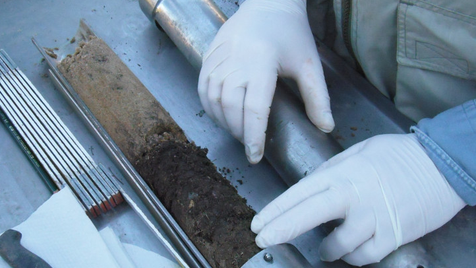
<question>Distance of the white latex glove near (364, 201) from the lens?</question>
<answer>57.7 cm</answer>
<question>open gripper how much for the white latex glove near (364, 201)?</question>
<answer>10.5 cm</answer>
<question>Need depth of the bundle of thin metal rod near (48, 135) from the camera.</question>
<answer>67.8 cm</answer>
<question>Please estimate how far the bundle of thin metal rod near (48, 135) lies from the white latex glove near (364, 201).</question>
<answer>33.3 cm</answer>
